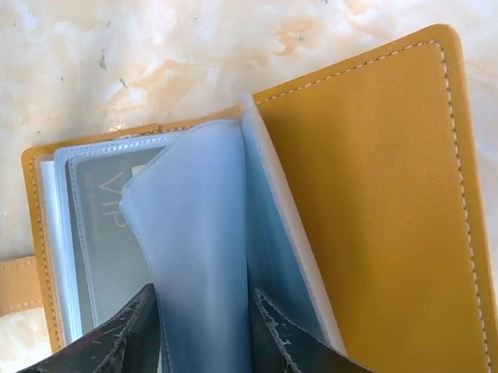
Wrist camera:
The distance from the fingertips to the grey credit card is 3.3 cm.
